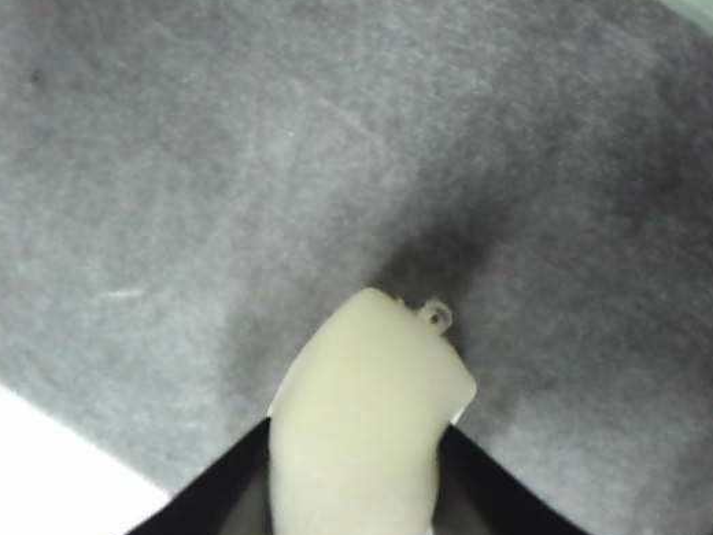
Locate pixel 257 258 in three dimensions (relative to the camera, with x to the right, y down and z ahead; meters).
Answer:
(-0.022, -0.002, 0.136)

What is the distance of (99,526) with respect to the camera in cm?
16.0

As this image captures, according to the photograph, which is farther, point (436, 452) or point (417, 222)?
point (417, 222)

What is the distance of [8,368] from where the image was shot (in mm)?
154

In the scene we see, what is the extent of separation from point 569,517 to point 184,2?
5.37 inches

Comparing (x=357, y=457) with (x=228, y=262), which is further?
(x=228, y=262)

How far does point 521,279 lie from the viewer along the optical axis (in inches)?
4.97

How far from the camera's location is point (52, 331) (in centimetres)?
15.0

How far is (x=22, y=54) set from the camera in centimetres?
13.5

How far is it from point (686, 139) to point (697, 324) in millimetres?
36

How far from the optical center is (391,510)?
9.8cm

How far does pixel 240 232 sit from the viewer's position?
0.135 metres

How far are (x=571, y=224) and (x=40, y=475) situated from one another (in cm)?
14.5

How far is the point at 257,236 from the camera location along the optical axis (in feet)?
0.442

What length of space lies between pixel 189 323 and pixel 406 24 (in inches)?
3.13

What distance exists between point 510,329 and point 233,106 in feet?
0.243

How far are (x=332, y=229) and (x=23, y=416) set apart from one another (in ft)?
0.314

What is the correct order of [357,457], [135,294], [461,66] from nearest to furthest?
[357,457], [461,66], [135,294]

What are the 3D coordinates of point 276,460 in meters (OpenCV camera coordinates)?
(-0.013, 0.032, 0.102)

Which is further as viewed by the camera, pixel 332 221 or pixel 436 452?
pixel 332 221

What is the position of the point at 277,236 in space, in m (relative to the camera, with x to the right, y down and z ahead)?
(-0.017, -0.007, 0.134)

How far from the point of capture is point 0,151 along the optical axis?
14.1 centimetres

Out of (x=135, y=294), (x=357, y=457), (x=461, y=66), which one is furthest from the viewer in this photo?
(x=135, y=294)
